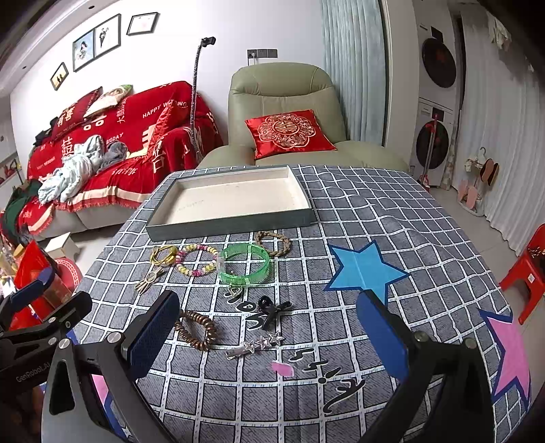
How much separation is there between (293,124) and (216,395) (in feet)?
3.770

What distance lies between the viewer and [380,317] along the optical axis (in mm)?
77

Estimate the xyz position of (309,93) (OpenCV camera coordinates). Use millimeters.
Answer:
(288, -931, 1162)

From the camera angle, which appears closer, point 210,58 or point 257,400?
point 257,400

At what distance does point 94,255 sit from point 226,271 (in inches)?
56.98

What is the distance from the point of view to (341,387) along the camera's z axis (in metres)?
0.150

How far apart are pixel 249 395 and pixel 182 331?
105 millimetres

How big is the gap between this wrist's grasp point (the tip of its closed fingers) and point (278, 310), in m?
0.100

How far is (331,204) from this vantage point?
405 mm

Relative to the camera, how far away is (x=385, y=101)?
947 millimetres

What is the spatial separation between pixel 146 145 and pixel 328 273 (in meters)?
1.631

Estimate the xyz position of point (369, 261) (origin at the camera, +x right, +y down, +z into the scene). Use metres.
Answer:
(0.150, 0.042, 0.279)

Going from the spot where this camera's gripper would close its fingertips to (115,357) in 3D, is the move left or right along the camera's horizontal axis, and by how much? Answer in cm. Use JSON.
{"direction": "left", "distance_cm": 5.6}

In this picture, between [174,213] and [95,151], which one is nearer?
[174,213]

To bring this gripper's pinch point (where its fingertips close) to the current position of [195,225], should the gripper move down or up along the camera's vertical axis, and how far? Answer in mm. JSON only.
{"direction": "up", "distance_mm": 49}

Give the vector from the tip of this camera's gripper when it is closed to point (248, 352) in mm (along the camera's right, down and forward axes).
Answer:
(-20, 86, 62)

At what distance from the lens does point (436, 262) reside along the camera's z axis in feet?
0.846

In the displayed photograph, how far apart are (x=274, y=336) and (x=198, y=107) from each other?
166.4 cm

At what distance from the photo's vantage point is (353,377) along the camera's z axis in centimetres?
15.6

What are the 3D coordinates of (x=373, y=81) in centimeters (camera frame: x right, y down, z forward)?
(62.7, -88.6, 87.4)

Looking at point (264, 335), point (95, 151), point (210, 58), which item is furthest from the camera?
point (210, 58)

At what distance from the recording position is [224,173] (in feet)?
1.604

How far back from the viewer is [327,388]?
15.1cm

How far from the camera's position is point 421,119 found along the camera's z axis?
1.196m

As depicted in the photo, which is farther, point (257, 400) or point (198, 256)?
point (198, 256)

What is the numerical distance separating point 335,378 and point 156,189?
0.573 metres

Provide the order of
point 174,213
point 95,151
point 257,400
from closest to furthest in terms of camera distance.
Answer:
1. point 257,400
2. point 174,213
3. point 95,151
